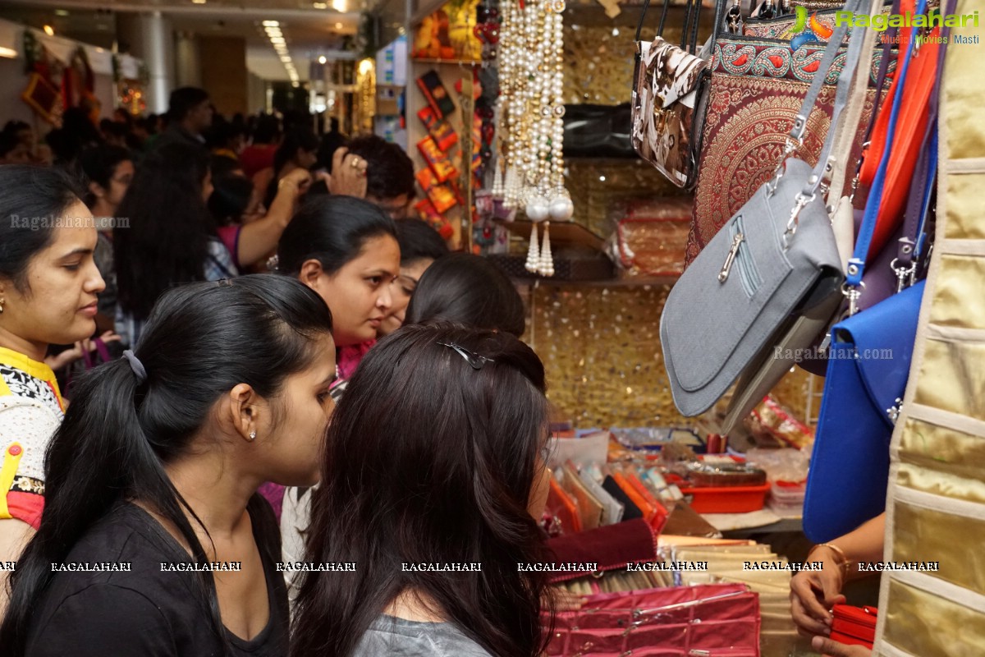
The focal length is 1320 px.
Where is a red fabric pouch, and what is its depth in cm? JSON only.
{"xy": [605, 548], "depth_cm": 194.7}
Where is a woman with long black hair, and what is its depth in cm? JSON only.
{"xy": [164, 235], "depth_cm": 271.7}
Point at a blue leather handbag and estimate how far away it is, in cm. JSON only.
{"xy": [859, 415], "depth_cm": 139.1}
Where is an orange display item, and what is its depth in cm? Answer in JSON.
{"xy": [728, 498], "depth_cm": 240.5}
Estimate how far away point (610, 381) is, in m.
2.793
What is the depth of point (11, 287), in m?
1.818
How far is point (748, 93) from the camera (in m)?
1.552
